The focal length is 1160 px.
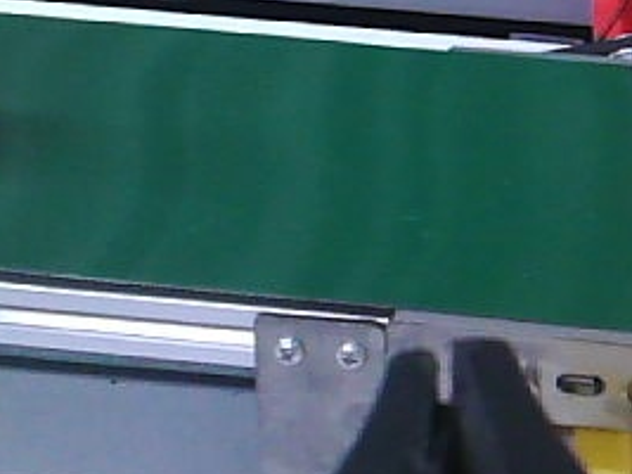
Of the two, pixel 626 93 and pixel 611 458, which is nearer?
pixel 611 458

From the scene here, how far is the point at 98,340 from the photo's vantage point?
0.310 meters

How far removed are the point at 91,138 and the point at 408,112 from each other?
0.099m

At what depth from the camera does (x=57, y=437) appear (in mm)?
359

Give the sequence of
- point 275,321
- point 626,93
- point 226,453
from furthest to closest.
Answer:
point 626,93
point 226,453
point 275,321

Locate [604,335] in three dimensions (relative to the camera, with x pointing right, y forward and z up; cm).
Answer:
(7.0, 28.2, -2.4)

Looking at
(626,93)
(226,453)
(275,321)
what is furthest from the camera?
(626,93)

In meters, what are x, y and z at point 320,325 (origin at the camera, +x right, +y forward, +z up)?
(0.001, 0.294, -0.022)

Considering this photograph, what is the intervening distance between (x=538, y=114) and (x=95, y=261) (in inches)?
5.90

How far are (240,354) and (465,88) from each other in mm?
135

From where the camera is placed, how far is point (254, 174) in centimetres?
34.5

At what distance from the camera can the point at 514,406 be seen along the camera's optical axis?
0.098m

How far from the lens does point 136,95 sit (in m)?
0.386

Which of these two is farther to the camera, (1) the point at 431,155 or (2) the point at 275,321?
(1) the point at 431,155

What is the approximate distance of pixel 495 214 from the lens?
0.326m

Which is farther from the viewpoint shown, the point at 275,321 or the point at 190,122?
the point at 190,122

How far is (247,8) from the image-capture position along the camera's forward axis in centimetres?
61.1

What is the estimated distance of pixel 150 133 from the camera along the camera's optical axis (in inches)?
14.39

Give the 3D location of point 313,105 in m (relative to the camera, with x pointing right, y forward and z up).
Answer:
(-0.001, 0.381, 0.043)

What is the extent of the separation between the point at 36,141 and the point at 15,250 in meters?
0.058

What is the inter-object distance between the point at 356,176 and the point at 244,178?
3.2 cm

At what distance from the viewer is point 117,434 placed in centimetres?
35.9

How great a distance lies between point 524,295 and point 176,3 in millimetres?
369
